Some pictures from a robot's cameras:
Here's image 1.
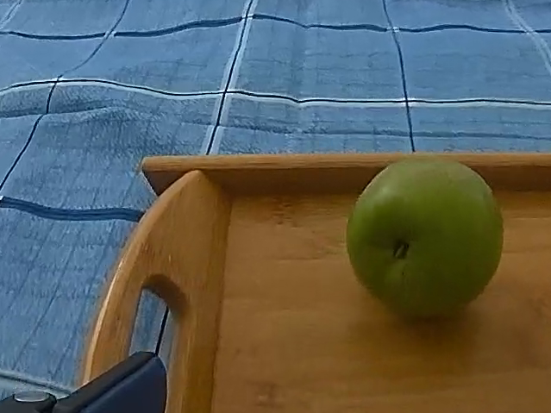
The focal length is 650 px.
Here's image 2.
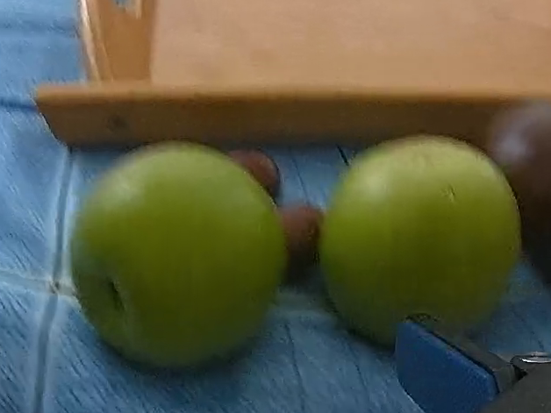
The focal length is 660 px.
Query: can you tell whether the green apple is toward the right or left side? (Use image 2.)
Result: Left
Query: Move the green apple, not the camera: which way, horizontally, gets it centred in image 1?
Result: Left
